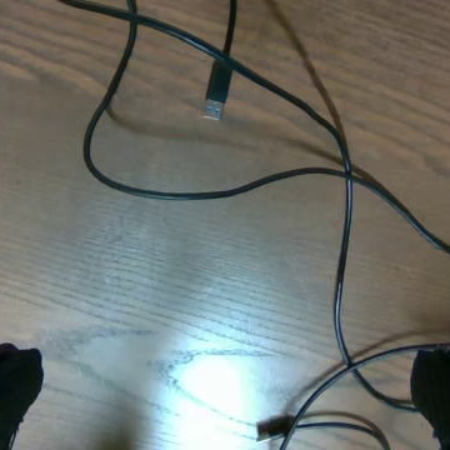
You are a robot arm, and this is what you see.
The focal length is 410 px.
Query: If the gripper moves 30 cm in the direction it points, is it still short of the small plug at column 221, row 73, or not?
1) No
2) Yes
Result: 1) No
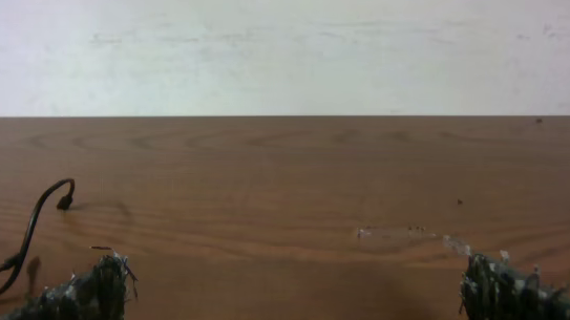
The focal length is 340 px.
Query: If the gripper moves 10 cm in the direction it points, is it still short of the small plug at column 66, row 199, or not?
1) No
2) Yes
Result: 2) Yes
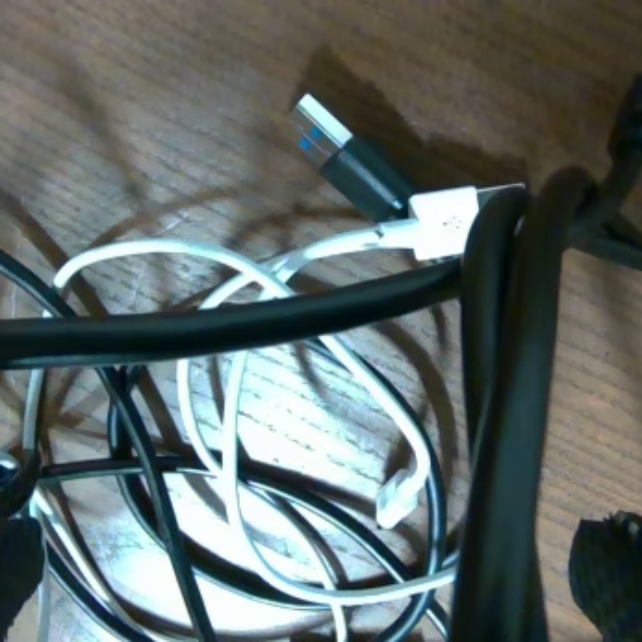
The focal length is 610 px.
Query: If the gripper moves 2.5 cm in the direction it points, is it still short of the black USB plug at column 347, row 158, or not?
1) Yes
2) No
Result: 1) Yes
